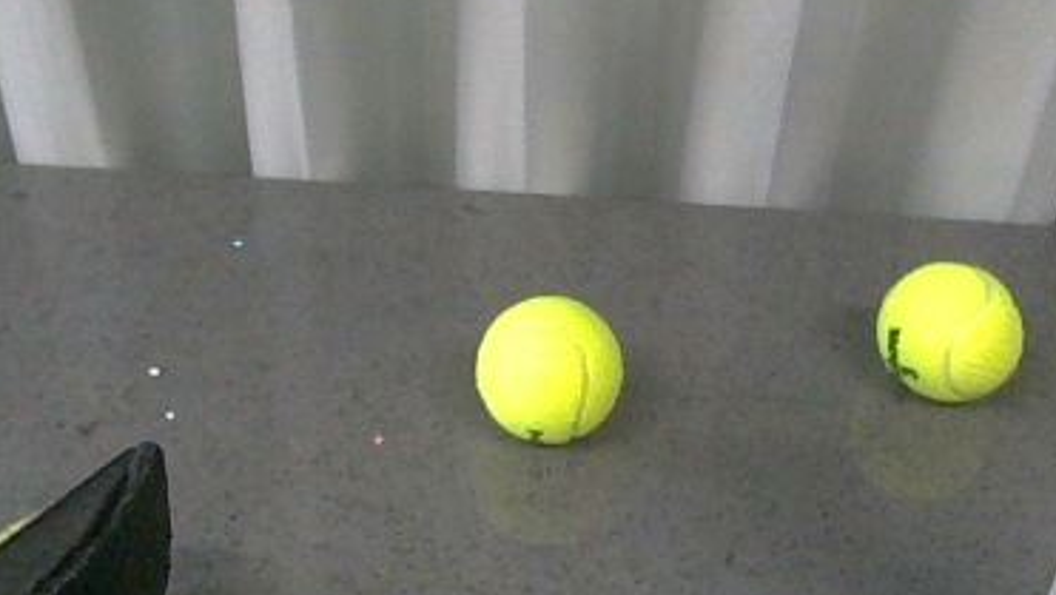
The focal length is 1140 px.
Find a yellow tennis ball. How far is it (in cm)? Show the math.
Position in the image: (550, 354)
Opposite edges: (476, 370), (621, 370)
Span in the image = 621 - 476 = 145 px
True span ≈ 6.7 cm
Distance = focal length · true span / span in the image = 1140 · 6.7 / 145 = 52.7 cm
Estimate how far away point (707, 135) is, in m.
0.735
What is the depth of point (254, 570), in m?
0.461
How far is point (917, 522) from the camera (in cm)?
50.5
